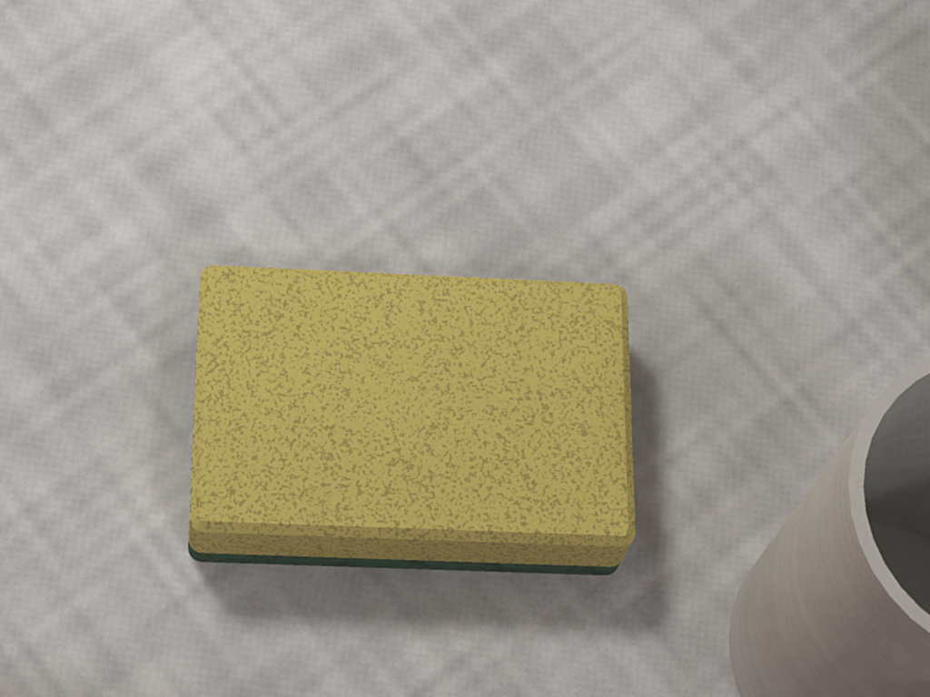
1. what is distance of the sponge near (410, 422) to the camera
Its depth is about 57.3 cm.
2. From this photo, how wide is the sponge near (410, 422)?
Something like 7.0 cm.
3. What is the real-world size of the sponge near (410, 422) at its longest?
Probably 10.3 cm.
